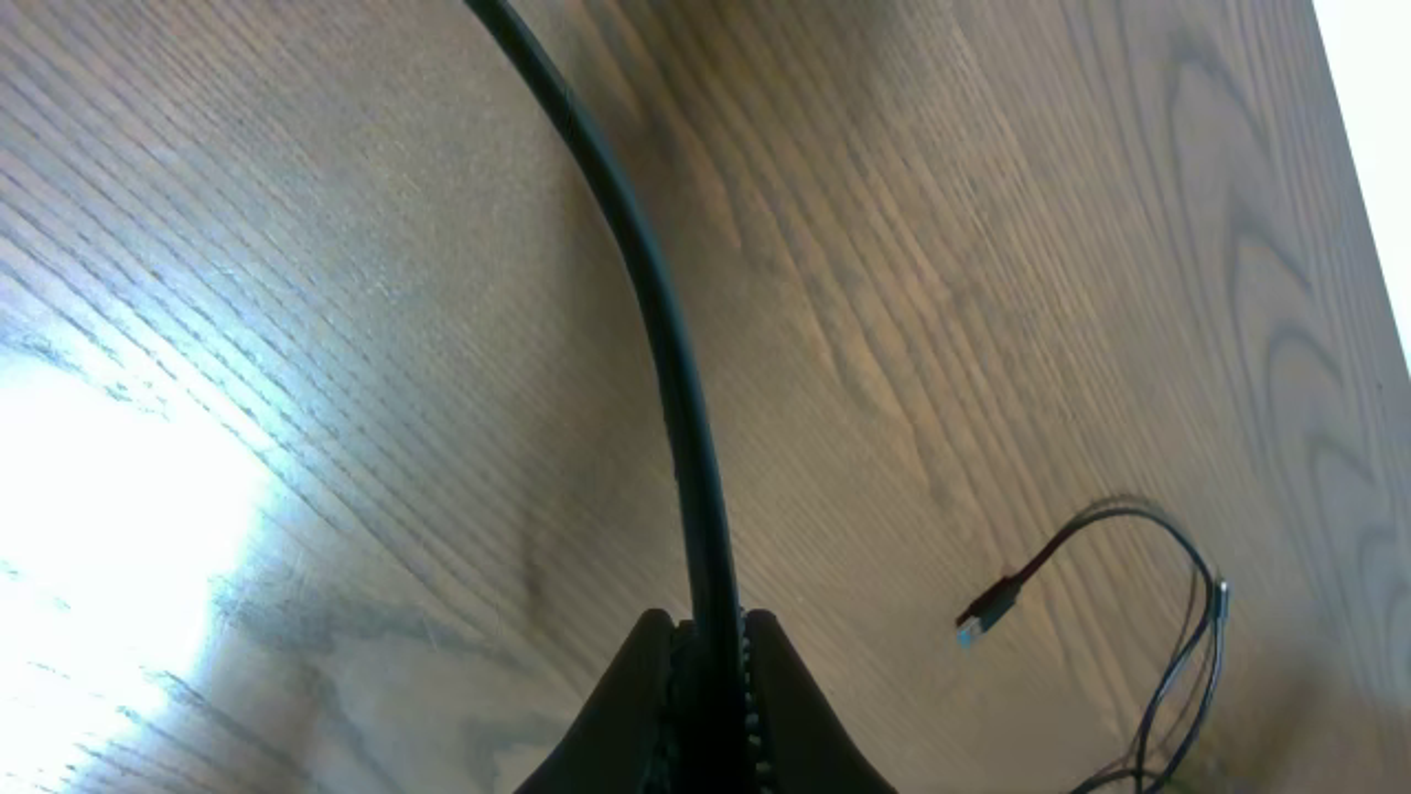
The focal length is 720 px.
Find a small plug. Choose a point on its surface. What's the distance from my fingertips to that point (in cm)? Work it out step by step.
Where the fingertips would meet: at (703, 652), depth: about 9.5 cm
Small plug: at (993, 605), depth: about 40.2 cm
Ahead = object depth - fingertip depth = 40.2 - 9.5 = 30.7 cm
Right of the fingertips: about 16.0 cm
Down from the fingertips: about 8.3 cm
Distance = sqrt(ahead^2 + right^2 + down^2) = sqrt(30.7^2 + 16.0^2 + 8.3^2) = 35.6 cm
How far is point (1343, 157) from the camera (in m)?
0.437
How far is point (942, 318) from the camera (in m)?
0.342
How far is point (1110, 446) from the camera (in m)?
0.411
